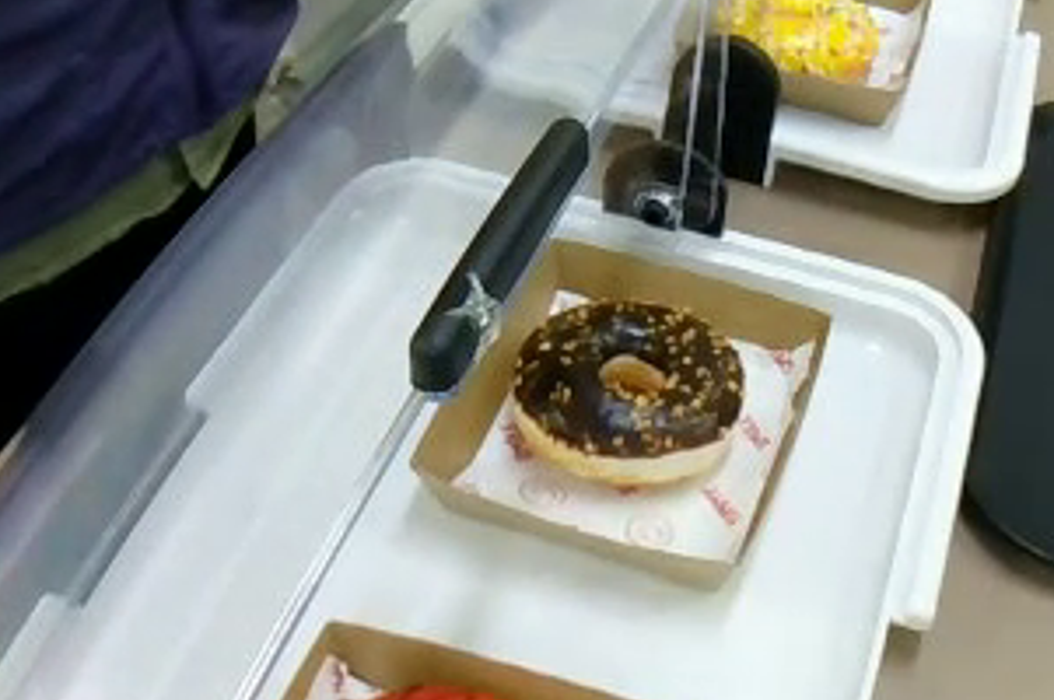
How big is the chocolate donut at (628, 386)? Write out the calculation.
True size ≈ 9.1 cm
Opposite edges: (512, 393), (740, 393)
Size in pixels = 740 - 512 = 228 px
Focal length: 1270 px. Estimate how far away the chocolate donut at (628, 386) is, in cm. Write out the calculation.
Depth = focal length · true size / size in pixels = 1270 · 9.1 / 228 = 50.7 cm
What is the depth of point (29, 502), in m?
0.43
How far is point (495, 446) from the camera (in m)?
0.50
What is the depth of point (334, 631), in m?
0.42
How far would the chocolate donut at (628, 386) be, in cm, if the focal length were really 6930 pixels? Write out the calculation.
Depth = focal length · true size / size in pixels = 6930 · 9.1 / 228 = 276.6 cm
